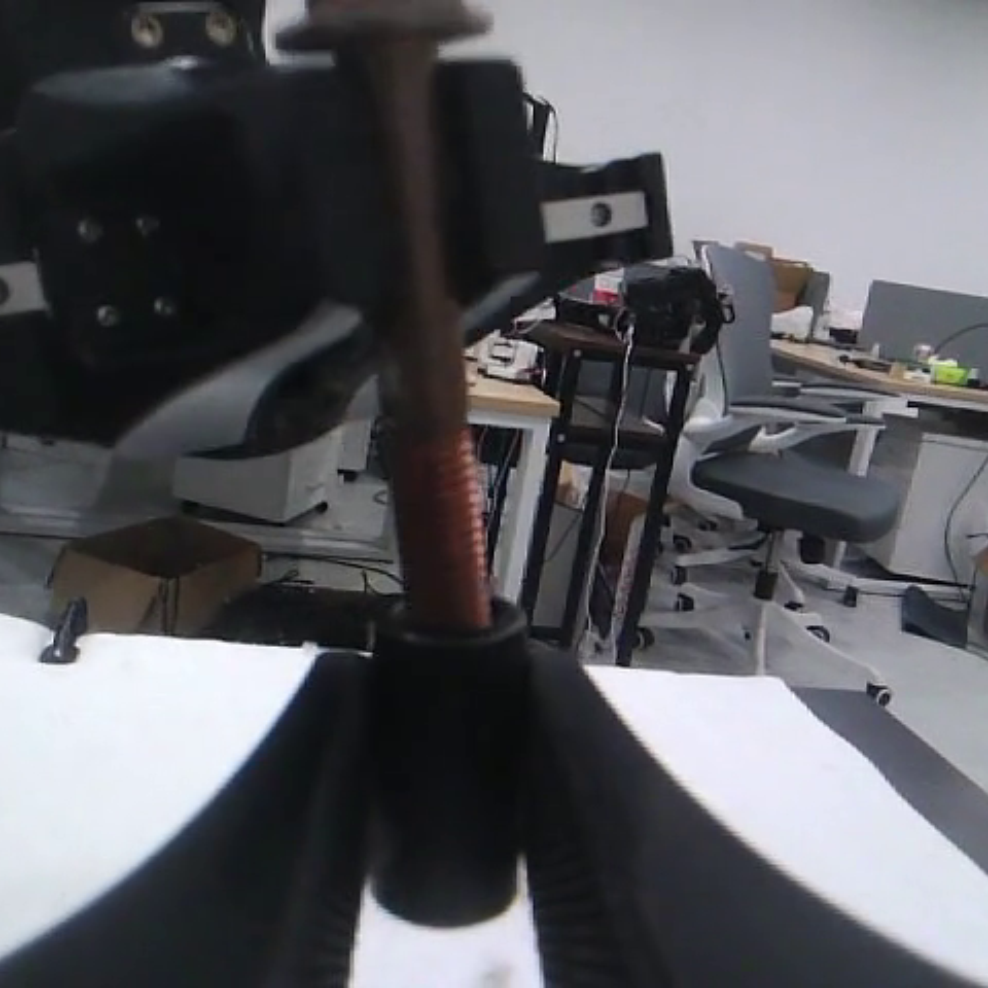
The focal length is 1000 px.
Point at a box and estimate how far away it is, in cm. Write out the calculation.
Pixel: (153, 577)
Edge pixels: (54, 571), (256, 579)
Span in the image = sqrt((256 - 54)**2 + (579 - 571)**2) = 202 px
Real span ~ 43.2 cm
Depth = focal length * real span / span in the image = 1000 * 43.2 / 202 = 213.9 cm
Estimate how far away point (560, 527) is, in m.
2.589
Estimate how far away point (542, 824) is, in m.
0.101
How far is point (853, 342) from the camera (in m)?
4.360
